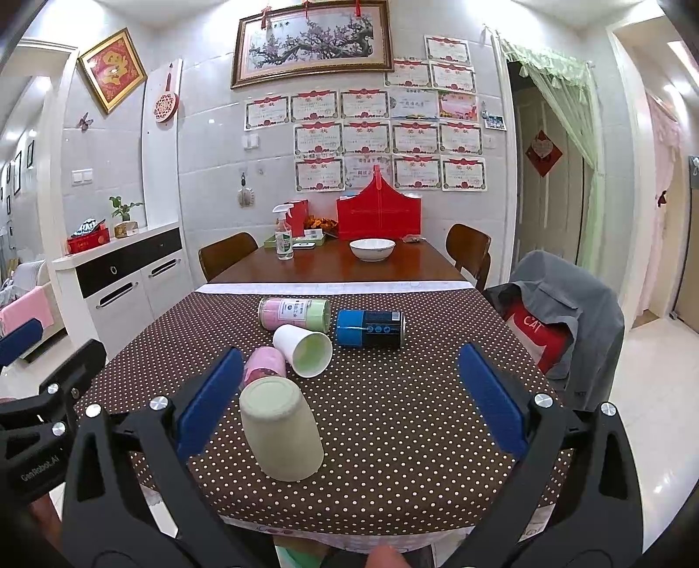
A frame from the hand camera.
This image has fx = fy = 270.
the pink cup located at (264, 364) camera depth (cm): 34
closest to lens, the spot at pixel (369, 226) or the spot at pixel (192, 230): spot at pixel (369, 226)
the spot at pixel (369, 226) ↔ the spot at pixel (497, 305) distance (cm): 75
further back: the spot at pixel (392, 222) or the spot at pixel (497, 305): spot at pixel (392, 222)
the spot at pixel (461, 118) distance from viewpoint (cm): 128
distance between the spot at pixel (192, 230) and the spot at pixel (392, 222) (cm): 129
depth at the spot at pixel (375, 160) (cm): 140
